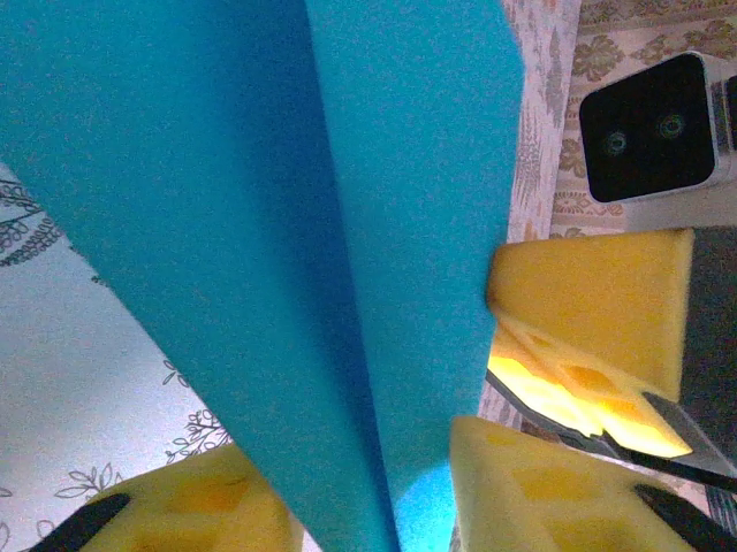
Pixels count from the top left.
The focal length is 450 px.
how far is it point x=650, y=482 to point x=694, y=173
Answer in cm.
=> 11.1
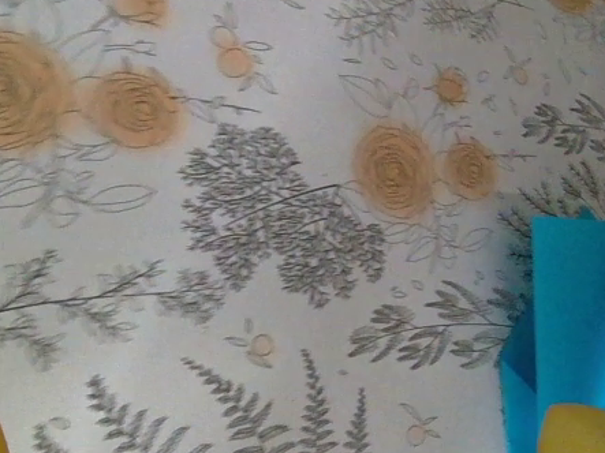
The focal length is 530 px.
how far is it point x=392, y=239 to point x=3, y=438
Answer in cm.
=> 15.8
